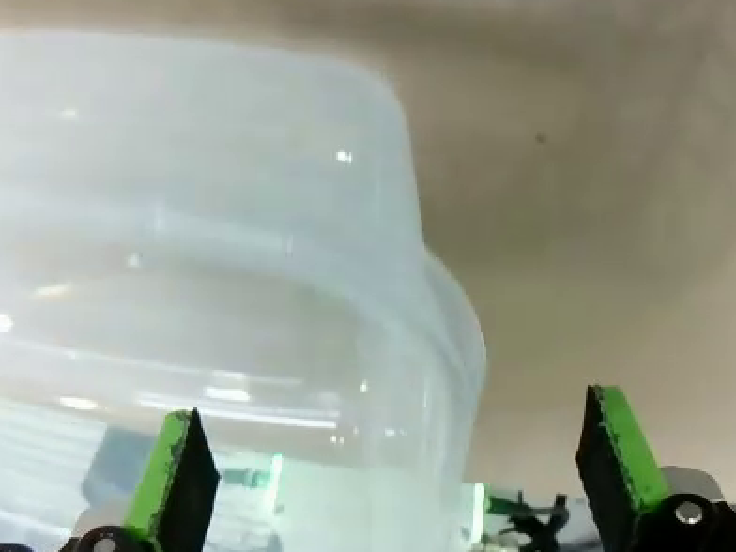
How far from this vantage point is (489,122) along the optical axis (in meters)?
0.18

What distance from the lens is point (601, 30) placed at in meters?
0.16

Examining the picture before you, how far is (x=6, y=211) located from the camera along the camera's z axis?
0.718ft

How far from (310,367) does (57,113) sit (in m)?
0.13

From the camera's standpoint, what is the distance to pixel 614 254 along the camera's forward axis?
205mm

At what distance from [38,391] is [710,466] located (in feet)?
0.99

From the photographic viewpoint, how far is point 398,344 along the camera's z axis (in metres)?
0.24

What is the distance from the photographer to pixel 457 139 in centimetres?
18.6

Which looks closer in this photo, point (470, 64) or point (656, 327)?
point (470, 64)

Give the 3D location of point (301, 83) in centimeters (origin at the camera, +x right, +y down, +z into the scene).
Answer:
(-1.8, -5.2, 17.9)

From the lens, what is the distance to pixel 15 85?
0.614 feet

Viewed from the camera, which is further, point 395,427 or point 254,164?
point 395,427

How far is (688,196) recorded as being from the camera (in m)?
0.19

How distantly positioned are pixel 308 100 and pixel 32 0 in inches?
3.42

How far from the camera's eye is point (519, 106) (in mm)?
177

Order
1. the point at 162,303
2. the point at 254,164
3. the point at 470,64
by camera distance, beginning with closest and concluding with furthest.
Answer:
the point at 470,64 → the point at 254,164 → the point at 162,303

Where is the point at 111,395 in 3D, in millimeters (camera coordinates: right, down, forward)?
(-104, 49, 262)

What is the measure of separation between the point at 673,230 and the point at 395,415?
0.13 metres

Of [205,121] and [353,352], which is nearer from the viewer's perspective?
[205,121]

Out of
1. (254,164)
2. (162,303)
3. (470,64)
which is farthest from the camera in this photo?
(162,303)

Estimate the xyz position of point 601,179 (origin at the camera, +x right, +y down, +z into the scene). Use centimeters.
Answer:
(6.8, -2.8, 18.9)

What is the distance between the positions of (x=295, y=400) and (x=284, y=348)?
26mm
